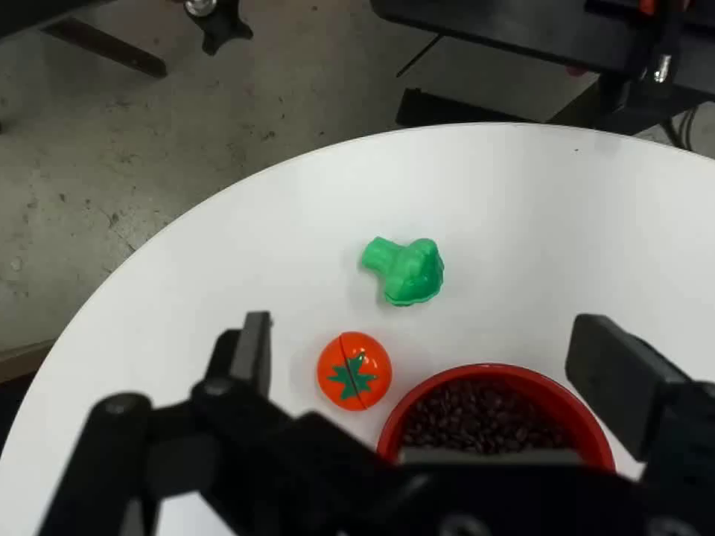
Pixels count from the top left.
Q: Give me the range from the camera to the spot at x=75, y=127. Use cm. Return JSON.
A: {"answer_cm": 140}
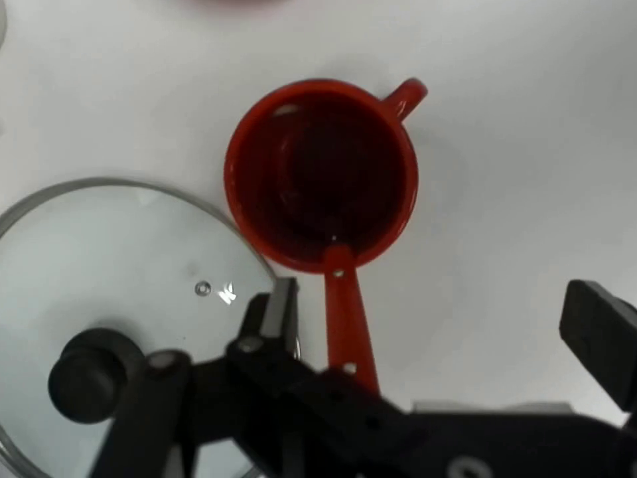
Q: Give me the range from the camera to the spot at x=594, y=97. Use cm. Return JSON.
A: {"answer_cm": 28}
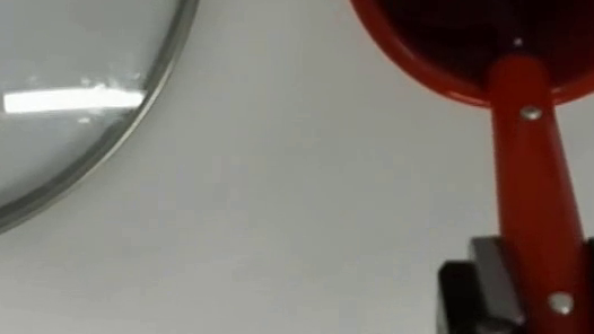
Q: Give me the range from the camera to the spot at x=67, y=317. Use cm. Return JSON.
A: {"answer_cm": 30}
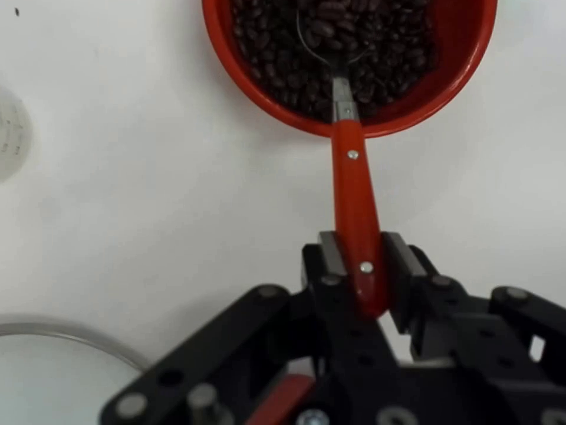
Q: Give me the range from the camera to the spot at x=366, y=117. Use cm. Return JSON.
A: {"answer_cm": 26}
